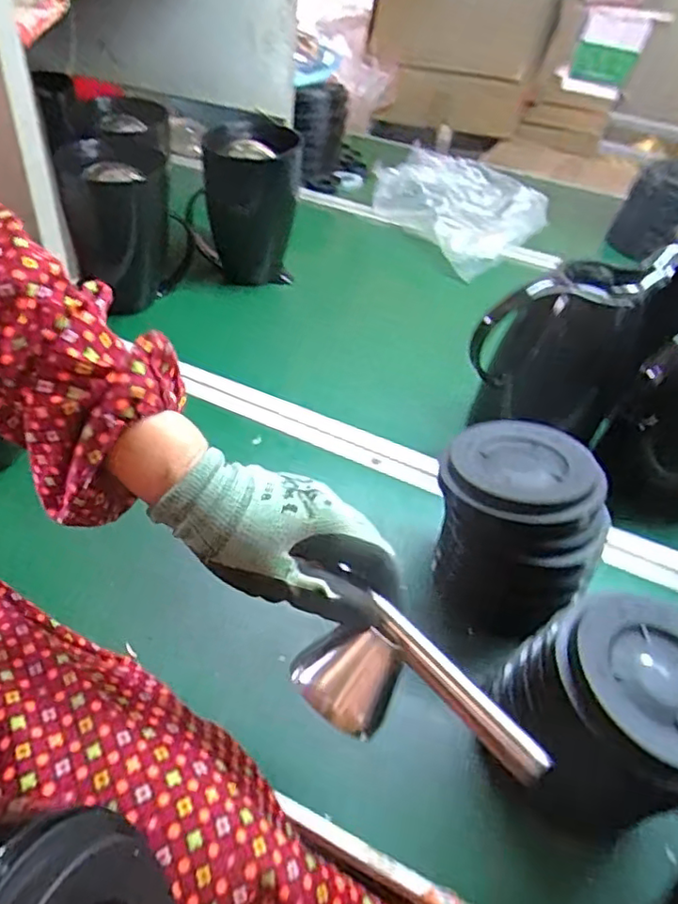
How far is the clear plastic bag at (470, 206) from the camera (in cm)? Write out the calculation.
Edge pixels: (376, 169), (499, 263)
True size ≈ 24.7 cm
Size in pixels = √((499 - 376)² + (263 - 169)²) = 155 px
Focal length ≈ 610 px
Depth = focal length × true size / size in pixels = 610 × 24.7 / 155 = 97.2 cm
